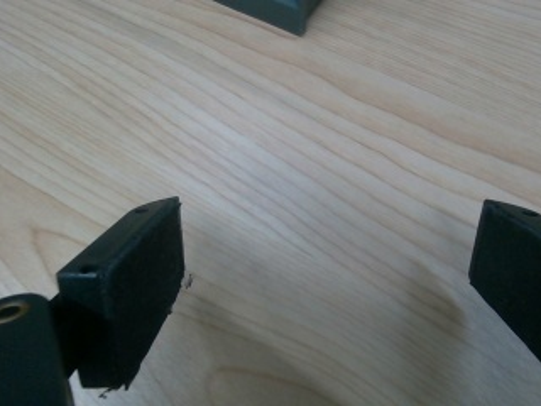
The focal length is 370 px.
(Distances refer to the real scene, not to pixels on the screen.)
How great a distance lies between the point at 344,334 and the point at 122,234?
2.54 inches

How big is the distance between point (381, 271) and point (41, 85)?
15.6cm

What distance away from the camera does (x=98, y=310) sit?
2.52 inches

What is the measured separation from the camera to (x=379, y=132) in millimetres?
136

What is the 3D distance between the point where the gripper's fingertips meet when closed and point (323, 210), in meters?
0.011

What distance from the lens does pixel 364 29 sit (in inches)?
6.56

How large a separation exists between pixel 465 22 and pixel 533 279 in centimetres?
14.3

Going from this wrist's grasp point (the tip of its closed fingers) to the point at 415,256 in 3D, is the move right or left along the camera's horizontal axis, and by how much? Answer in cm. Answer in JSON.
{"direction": "right", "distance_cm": 3.0}

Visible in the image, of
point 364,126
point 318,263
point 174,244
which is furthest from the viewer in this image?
point 364,126

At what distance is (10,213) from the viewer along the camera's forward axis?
12.9cm

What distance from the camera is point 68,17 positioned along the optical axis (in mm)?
183

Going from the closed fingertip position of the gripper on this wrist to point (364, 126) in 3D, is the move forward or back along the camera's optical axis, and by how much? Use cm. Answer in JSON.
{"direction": "forward", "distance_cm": 2.7}

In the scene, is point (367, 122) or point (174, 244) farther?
point (367, 122)

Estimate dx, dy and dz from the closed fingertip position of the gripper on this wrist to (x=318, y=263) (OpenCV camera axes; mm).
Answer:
(0, 12, 1)

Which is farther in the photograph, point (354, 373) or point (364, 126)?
point (364, 126)

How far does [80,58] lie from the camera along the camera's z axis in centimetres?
16.7

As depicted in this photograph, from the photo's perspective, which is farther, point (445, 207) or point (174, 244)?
point (445, 207)

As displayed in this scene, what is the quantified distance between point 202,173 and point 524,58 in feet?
0.477

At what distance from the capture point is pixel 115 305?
2.56 inches

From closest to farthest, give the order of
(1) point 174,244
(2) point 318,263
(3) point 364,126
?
1. (1) point 174,244
2. (2) point 318,263
3. (3) point 364,126

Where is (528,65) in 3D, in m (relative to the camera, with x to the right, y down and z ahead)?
(0.110, -0.059, 0.150)

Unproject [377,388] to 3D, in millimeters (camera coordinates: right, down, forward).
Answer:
(28, 49, 95)

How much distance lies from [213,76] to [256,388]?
120 mm

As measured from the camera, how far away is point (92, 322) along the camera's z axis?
6.5cm

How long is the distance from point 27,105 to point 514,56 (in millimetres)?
206

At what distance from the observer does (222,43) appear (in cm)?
16.7

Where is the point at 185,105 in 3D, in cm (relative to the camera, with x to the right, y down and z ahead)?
(-3.4, -3.9, 14.9)
